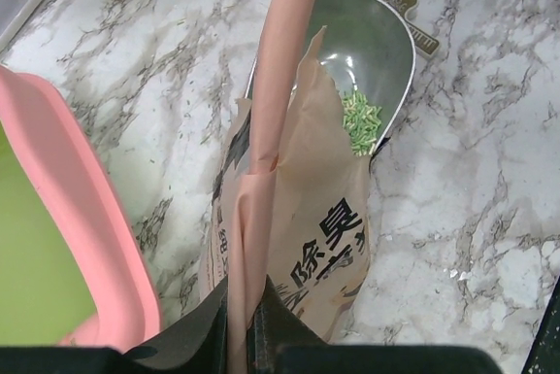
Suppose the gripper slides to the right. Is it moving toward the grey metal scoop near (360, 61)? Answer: yes
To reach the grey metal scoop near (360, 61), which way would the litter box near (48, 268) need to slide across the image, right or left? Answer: right
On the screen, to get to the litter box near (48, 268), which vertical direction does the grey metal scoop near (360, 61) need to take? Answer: down
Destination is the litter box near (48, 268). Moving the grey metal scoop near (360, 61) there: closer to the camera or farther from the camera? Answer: farther
